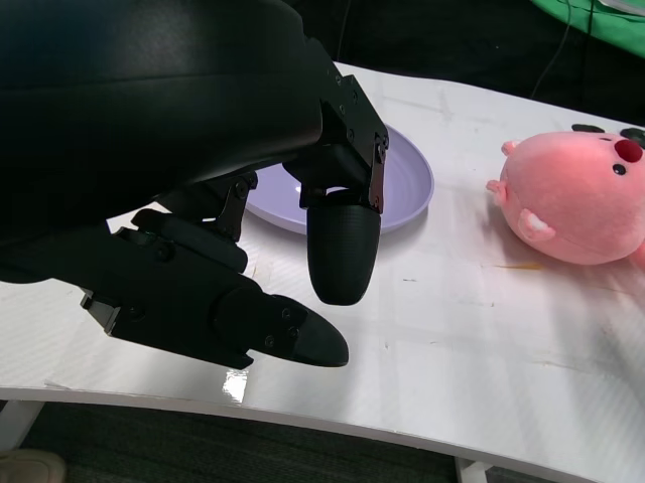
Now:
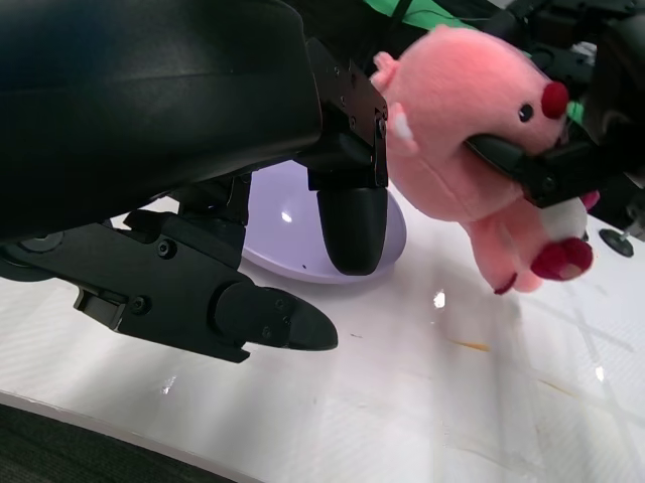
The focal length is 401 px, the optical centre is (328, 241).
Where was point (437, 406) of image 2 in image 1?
[503, 328]
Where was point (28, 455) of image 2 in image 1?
[119, 463]
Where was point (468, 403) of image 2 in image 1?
[531, 320]
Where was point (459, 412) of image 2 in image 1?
[525, 330]
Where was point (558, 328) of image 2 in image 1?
hidden
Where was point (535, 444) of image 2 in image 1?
[606, 346]
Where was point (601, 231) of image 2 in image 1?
[625, 133]
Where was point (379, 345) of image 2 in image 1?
[433, 284]
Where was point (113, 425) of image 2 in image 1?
[210, 401]
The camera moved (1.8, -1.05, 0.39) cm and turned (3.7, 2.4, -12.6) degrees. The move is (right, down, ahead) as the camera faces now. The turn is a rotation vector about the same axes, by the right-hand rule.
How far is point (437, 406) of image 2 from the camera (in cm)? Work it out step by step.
Match in image 1: (503, 328)
Lens distortion: small
Without the rotation = (503, 328) rotated by (-3.7, -2.4, 12.6) degrees = (461, 388)
Disparity in x = 461 - 437 = 24 px
Pixels from centre = 461 - 328 = 133 px
Depth = (focal length × move right - pixels from centre × move ahead) / disparity = (401 × 1.8 - 133 × 0.39) / 24 = (721.8 - 51.87) / 24 = 669.93 / 24 = 27.9 cm
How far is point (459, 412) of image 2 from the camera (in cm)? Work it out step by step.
Match in image 1: (525, 330)
Lens distortion: small
Without the rotation = (525, 330) rotated by (-3.7, -2.4, 12.6) degrees = (482, 395)
Disparity in x = 482 - 459 = 23 px
Pixels from centre = 482 - 328 = 154 px
Depth = (focal length × move right - pixels from centre × move ahead) / disparity = (401 × 1.8 - 154 × 0.39) / 23 = (721.8 - 60.06) / 23 = 661.74 / 23 = 28.8 cm
